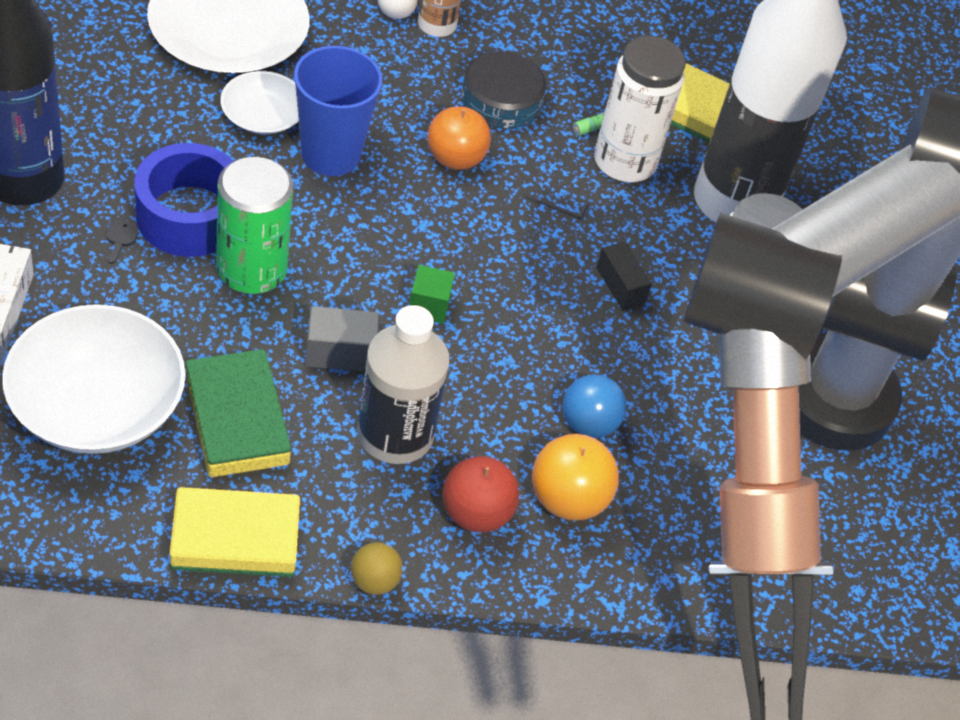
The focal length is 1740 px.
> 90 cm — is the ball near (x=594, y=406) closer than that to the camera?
no
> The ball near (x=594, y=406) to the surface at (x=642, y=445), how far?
7 cm
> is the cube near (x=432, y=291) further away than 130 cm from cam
yes
